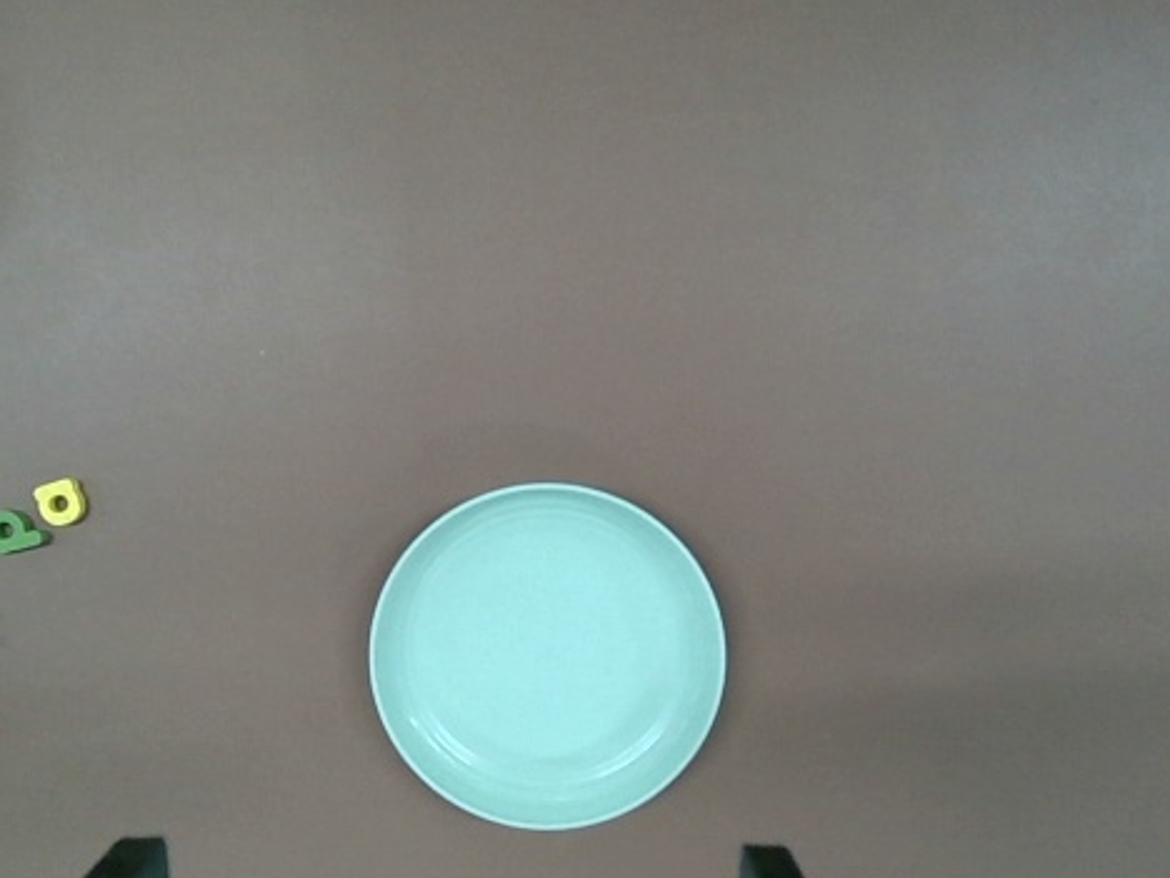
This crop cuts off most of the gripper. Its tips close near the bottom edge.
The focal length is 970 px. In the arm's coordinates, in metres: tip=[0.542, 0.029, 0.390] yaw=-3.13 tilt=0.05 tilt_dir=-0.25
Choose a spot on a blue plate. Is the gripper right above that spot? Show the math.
Blue plate: pixel (546, 634)
Spot straight below the gripper: (533, 549)
Offset right in the image ≈ 0.006 m
Offset up in the image ≈ -0.049 m
Image right, in the arm's axes = (cos(yaw), sin(yaw)) = (cos(-3.13), sin(-3.13)) = (-1.000, -0.012)
Image up, in the arm's axes = (-sin(yaw), cos(yaw)) = (0.012, -1.000)
Move = offset right × image right + offset up × image up = 0.006 × (-1.000, -0.012) + (-0.049) × (0.012, -1.000) = (-0.007, 0.049) m
New position = tip + move = (0.542, 0.029) + (-0.007, 0.049) = (0.535, 0.078) m
Length of the move = √((-0.007)² + 0.049²) = 0.049 m
Lined up (within 0.02 m)? 0.049 ≥ 0.02, so no
